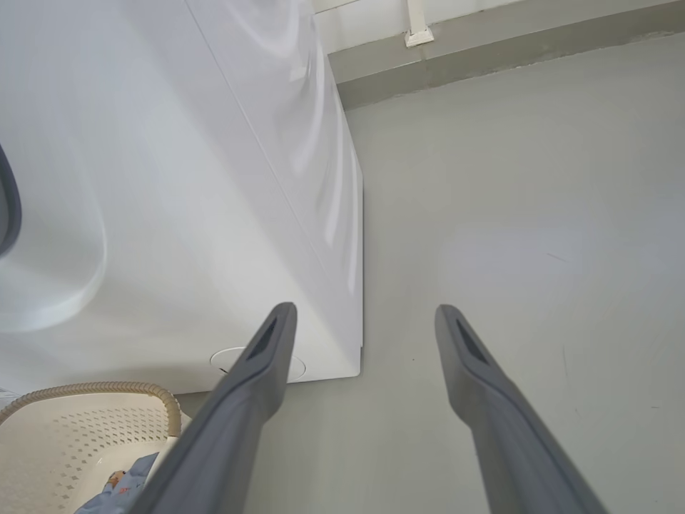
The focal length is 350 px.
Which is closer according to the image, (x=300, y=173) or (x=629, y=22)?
(x=300, y=173)

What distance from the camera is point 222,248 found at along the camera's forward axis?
0.25 meters

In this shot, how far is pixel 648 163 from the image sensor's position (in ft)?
1.66

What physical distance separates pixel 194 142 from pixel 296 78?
20.1cm

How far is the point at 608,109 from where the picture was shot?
61.1cm

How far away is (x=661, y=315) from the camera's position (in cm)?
37.0

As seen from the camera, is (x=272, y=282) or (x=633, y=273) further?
(x=633, y=273)

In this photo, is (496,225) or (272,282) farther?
(496,225)

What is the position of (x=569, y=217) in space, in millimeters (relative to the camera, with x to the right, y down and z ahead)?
(334, -58, 494)

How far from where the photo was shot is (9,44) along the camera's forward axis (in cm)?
15.2

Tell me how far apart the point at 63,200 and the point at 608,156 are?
0.71m

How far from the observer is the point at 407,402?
0.40m

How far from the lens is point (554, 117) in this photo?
0.64 meters

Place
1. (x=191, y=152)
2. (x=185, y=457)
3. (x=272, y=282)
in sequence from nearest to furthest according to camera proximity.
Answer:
(x=185, y=457)
(x=191, y=152)
(x=272, y=282)

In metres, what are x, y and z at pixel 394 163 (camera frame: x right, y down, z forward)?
(0.107, -0.188, 0.704)

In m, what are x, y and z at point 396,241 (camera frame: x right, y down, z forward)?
(0.090, -0.024, 0.570)

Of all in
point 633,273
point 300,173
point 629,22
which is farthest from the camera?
point 629,22

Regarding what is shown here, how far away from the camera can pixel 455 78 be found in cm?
82.4

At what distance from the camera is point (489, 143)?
2.139 ft

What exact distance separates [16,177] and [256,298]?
0.19 meters

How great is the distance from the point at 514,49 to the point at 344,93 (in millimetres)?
404

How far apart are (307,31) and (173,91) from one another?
12.55 inches

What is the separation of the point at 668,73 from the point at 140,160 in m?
0.91
